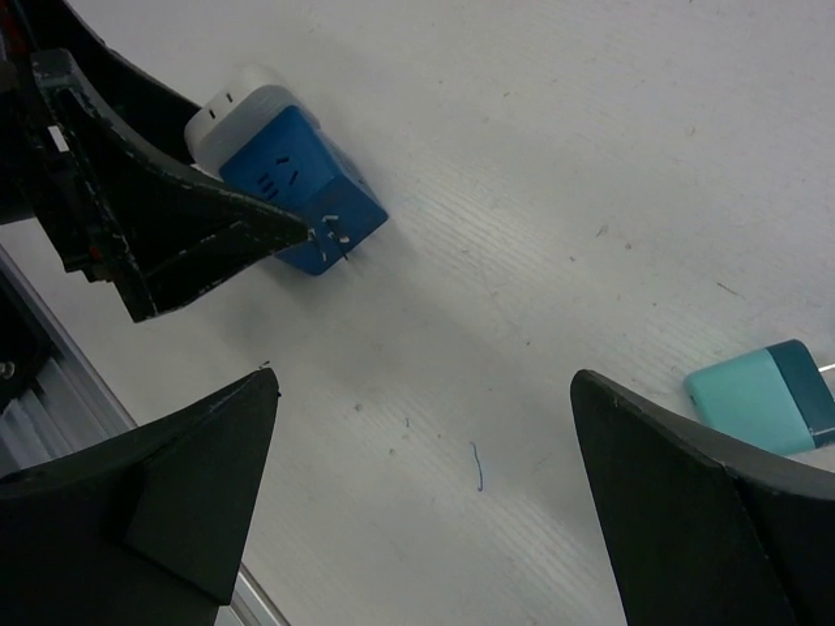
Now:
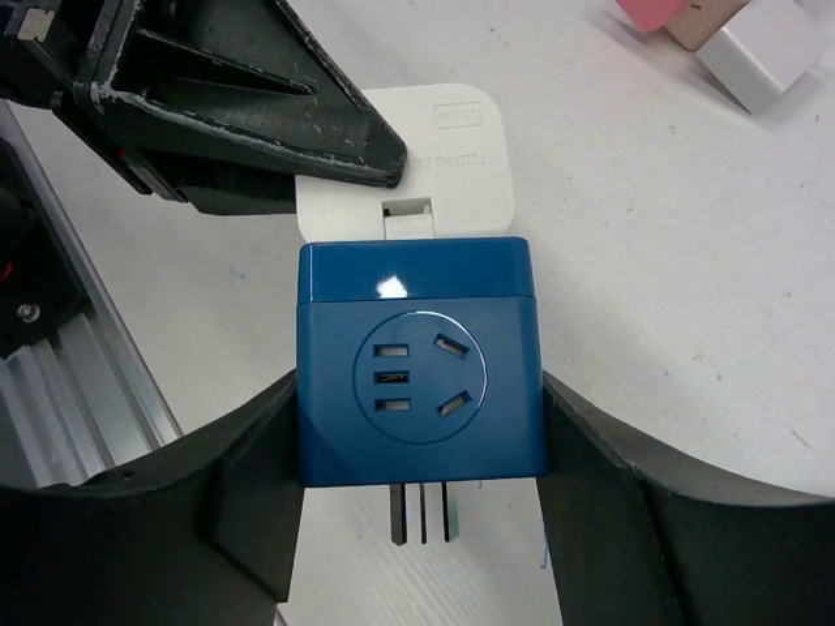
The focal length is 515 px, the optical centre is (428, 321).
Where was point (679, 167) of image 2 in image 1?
[551, 29]
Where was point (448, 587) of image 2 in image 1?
[395, 528]
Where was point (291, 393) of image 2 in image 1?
on the gripper
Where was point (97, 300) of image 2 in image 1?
[59, 341]
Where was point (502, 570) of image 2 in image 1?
[442, 501]
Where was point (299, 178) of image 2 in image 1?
moved
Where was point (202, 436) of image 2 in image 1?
on the gripper
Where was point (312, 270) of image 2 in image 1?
moved
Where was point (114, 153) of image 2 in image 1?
moved
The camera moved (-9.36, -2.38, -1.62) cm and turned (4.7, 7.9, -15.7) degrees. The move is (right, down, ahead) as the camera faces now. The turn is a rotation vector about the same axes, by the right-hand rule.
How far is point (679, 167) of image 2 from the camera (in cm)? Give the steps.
Same point in image 1: (551, 29)
Lens distortion: small
With the camera's turn undone = (551, 29) rotated by (-4.7, -7.9, 15.7) degrees = (539, 121)
Disparity in x = 539 - 679 = -140 px
Pixels from centre = 539 - 428 = 111 px
Depth = (focal length * move right - pixels from centre * move ahead) / disparity = (515 * (-9.36) - 111 * (-1.62)) / (-140) = (-4820.4 - (-179.82)) / (-140) = -4640.58 / (-140) = 33.1 cm
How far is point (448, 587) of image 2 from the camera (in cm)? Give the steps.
Same point in image 1: (395, 528)
Lens distortion: small
With the camera's turn undone = (395, 528) rotated by (-4.7, -7.9, 15.7) degrees = (256, 557)
Disparity in x = 256 - 448 = -192 px
Pixels from centre = 256 - 428 = -172 px
Depth = (focal length * move right - pixels from centre * move ahead) / disparity = (515 * (-9.36) - (-172) * (-1.62)) / (-192) = (-4820.4 - 278.64) / (-192) = -5099.04 / (-192) = 26.6 cm
